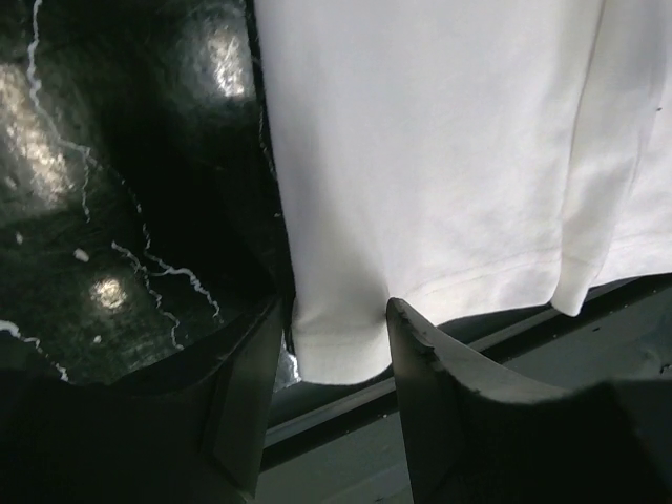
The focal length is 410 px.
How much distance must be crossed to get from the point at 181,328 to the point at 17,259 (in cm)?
5.1

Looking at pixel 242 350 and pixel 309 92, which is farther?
pixel 309 92

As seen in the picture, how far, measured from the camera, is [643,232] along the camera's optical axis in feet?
0.689

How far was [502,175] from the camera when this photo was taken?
16.3cm

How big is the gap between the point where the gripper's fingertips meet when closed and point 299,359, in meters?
0.024

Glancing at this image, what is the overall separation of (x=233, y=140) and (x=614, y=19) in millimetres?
146

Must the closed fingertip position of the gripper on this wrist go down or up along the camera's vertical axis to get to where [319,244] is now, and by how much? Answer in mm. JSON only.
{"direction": "up", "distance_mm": 23}

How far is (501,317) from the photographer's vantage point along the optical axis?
21.3cm

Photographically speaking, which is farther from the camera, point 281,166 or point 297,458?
point 297,458

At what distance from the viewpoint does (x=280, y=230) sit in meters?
0.140

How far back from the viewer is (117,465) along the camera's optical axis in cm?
4.9

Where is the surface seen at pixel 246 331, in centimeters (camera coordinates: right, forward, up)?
(-2.4, 10.7, -2.0)

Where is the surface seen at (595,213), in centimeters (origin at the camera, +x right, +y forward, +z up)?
(11.4, 17.9, 1.9)

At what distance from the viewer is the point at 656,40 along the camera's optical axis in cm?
15.4

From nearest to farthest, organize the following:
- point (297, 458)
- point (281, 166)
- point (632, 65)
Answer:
point (281, 166) → point (632, 65) → point (297, 458)

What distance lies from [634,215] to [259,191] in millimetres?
187

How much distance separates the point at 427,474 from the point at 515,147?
126mm

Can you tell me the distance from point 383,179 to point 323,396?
0.101 meters

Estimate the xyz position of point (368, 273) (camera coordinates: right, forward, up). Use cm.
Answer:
(1.1, 14.8, -0.6)

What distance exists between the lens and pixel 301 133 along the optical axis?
12.3 centimetres

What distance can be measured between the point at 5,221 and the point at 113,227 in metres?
0.025

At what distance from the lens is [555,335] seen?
0.236 m

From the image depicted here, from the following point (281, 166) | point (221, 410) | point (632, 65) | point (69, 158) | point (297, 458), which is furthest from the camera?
point (297, 458)

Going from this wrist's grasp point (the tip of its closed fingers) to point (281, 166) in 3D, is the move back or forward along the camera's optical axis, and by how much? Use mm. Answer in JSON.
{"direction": "back", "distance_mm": 22}

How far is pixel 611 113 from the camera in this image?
16.3 centimetres

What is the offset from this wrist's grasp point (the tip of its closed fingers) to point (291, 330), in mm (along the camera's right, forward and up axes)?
(-15, 2, -8)
